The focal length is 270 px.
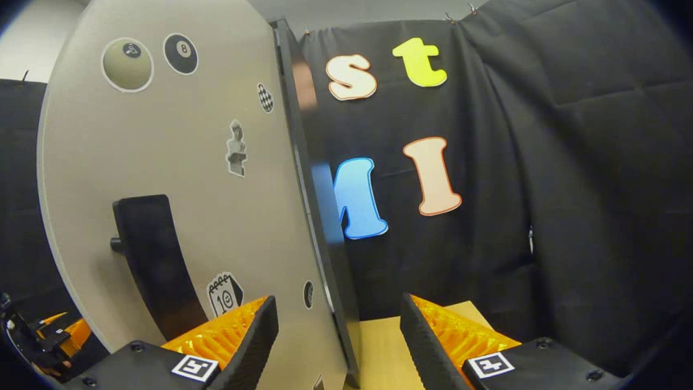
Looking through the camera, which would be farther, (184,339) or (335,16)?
(335,16)

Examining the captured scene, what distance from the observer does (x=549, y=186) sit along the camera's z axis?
0.64 metres

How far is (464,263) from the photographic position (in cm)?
81.1

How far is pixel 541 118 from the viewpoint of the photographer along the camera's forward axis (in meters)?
0.63

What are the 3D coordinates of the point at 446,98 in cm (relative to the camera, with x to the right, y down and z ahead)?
(36.0, -38.9, 82.0)

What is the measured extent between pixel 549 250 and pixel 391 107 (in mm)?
777

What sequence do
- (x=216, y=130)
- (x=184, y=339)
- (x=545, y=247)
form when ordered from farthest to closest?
(x=545, y=247) → (x=216, y=130) → (x=184, y=339)

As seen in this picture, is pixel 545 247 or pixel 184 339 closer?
pixel 184 339

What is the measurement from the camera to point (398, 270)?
0.83 m

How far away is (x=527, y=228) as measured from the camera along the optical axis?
2.388 ft

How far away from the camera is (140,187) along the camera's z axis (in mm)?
114

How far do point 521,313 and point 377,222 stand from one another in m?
0.70

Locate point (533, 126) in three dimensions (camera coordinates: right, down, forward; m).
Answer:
(0.619, -0.253, 0.661)

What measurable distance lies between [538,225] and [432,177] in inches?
16.51

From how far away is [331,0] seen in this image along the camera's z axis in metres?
0.88

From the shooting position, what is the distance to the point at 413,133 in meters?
0.83
